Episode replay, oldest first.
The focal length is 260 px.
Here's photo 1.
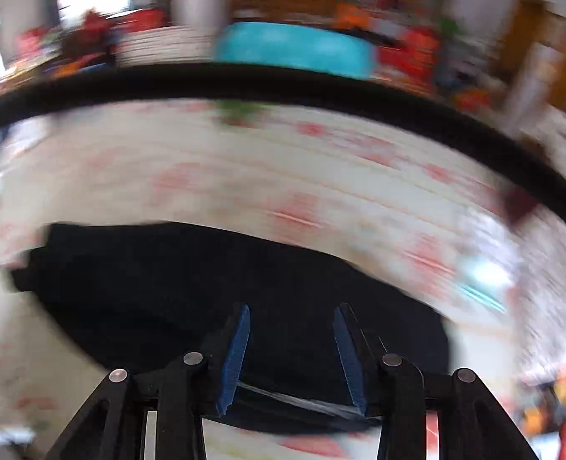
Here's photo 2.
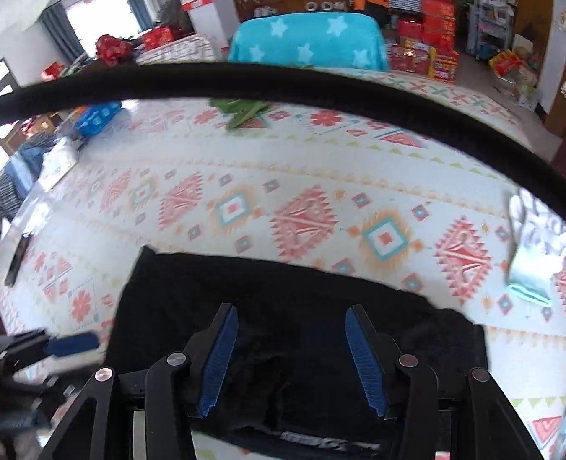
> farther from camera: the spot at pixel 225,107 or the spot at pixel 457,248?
spot at pixel 225,107
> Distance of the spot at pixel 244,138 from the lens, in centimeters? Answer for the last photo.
46
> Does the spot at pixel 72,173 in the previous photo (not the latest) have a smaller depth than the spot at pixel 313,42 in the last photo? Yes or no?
Yes.
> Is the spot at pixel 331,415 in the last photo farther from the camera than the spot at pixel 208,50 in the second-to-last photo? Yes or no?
No.
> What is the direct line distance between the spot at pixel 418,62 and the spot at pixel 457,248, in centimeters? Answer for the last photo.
252
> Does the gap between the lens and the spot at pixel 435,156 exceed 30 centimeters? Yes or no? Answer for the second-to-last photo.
Yes.
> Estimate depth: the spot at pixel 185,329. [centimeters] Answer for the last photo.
24
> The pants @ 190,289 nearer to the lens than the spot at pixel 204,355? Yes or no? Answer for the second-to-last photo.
No.
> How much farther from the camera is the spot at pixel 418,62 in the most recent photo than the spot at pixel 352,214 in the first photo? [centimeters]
150
